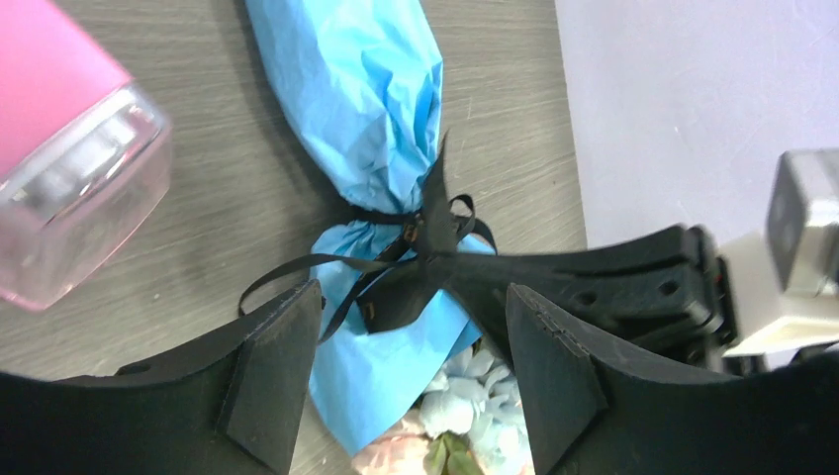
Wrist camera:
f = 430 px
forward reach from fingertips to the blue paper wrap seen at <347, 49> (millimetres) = 199
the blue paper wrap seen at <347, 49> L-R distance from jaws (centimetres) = left: 4.4
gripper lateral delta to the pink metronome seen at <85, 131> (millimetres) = left: 63
